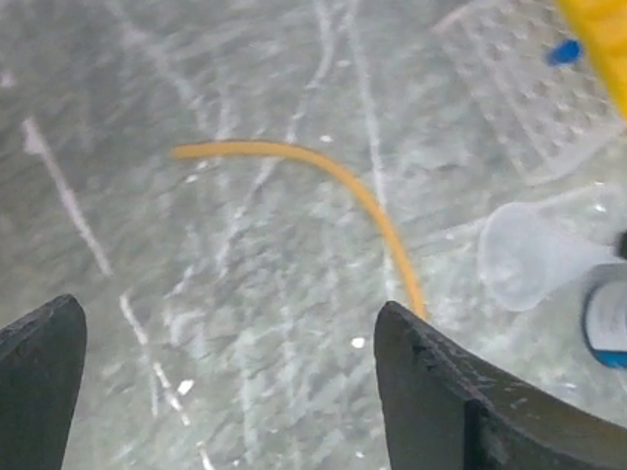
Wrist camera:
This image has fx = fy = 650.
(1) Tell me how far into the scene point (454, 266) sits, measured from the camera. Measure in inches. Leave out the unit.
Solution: 18
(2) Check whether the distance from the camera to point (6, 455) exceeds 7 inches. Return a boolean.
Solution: false
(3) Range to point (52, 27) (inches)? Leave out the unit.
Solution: 14
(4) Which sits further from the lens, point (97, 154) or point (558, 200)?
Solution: point (558, 200)
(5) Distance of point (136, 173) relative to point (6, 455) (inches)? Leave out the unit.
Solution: 11
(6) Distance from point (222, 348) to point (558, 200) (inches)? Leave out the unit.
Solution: 11
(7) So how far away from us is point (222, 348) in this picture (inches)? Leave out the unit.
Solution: 15
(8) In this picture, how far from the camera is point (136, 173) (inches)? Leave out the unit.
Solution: 15
